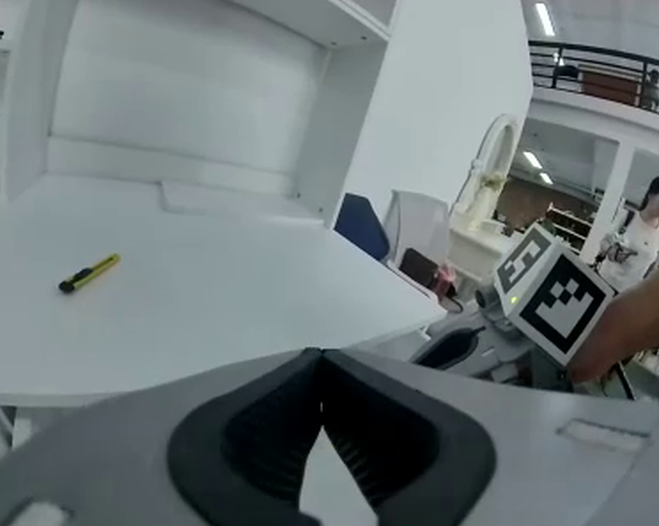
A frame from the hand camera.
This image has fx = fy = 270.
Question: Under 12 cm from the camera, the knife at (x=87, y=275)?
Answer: no

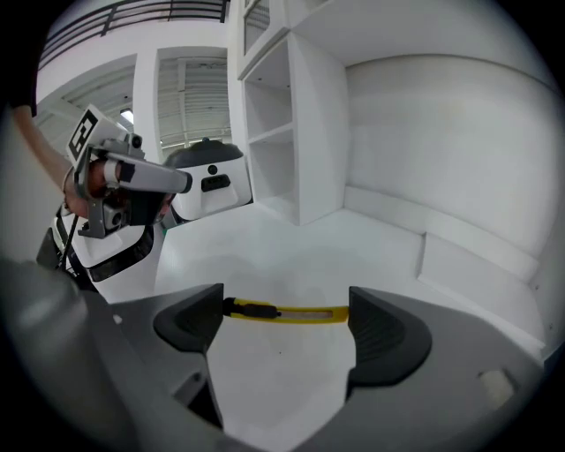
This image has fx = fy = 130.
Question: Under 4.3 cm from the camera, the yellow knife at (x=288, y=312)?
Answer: no

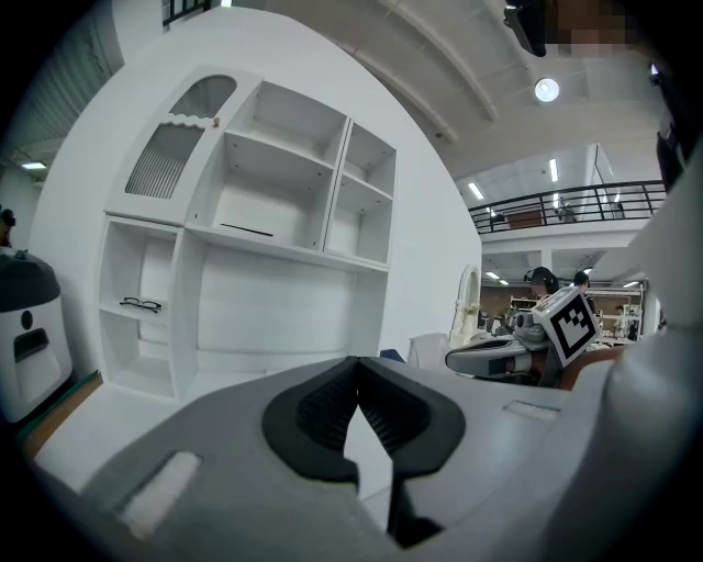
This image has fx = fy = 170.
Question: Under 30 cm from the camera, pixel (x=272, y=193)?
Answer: no

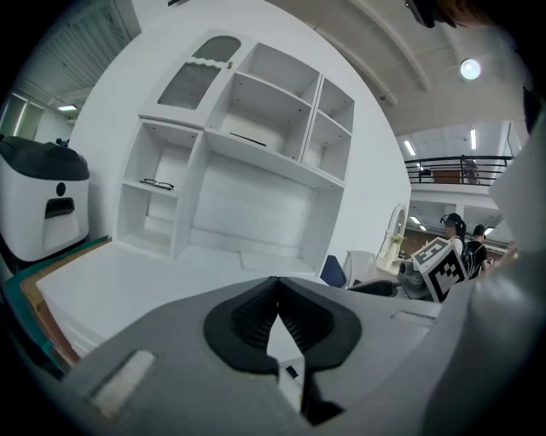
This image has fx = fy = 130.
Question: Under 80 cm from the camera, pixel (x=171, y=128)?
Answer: yes

